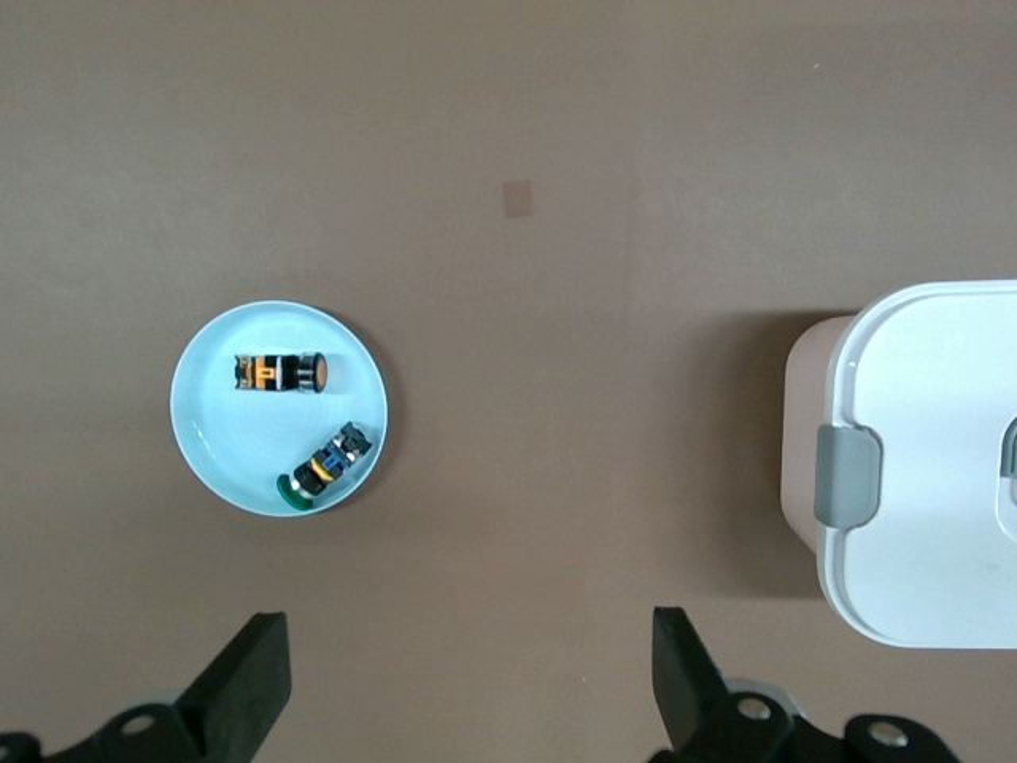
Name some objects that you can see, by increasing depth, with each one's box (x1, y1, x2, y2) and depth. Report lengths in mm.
white plastic container: [782, 281, 1017, 649], 385 mm
small toy vehicle: [235, 353, 327, 393], 500 mm
small toy vehicle: [276, 423, 372, 510], 507 mm
light blue plate: [170, 302, 388, 517], 543 mm

